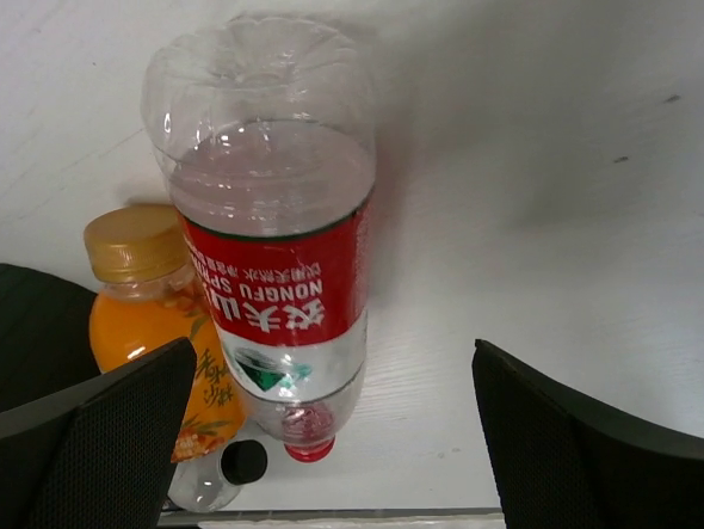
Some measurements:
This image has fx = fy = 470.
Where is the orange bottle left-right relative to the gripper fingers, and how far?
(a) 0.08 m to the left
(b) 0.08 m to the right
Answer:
a
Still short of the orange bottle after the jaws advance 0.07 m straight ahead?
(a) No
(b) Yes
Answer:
a
